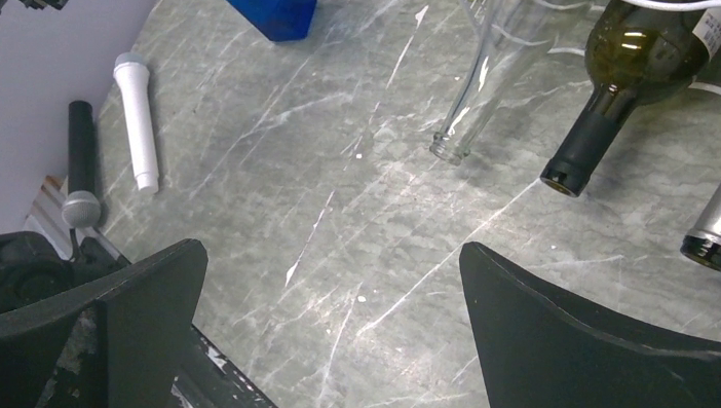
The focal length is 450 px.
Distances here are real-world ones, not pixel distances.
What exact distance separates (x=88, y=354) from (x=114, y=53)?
816 millimetres

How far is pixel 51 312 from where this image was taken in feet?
0.27

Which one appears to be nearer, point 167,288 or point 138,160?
point 167,288

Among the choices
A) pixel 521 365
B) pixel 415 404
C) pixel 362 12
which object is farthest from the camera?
pixel 362 12

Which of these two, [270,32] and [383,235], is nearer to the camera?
[383,235]

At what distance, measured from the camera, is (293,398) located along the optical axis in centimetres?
42.7

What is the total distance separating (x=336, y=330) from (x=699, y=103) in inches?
13.60

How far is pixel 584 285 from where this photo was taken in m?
0.34

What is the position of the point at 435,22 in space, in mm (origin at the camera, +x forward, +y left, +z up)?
(452, -77, 186)

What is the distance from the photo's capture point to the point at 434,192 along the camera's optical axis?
0.41 m

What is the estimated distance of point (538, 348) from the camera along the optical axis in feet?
0.29

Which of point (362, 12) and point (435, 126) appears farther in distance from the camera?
point (362, 12)

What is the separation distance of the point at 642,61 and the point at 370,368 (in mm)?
315

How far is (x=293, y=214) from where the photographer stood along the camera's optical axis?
0.48 metres

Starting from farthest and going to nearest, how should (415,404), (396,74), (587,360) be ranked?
(396,74), (415,404), (587,360)

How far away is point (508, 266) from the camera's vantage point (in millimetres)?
117

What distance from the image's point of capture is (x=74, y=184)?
626mm

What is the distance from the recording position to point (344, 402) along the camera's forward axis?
40.3 cm

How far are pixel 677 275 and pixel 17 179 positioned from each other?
88.6 cm

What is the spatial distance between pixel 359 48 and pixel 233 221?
0.803 feet

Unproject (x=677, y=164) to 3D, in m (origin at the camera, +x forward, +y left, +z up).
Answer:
(0.326, -0.229, 0.028)

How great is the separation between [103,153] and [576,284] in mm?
683

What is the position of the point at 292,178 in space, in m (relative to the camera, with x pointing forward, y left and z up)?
(0.493, 0.076, 0.029)
